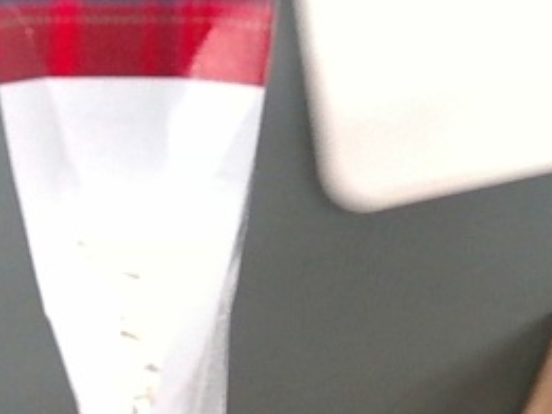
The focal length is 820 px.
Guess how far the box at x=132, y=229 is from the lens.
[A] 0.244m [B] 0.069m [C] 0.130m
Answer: C
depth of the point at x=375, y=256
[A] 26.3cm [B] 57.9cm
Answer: B
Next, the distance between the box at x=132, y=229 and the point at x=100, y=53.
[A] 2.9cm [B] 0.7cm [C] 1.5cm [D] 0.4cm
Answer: A
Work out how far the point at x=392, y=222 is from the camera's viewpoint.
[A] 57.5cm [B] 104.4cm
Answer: A
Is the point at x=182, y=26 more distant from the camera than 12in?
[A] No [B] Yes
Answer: A
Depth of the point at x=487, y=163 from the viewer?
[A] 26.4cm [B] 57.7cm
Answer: B
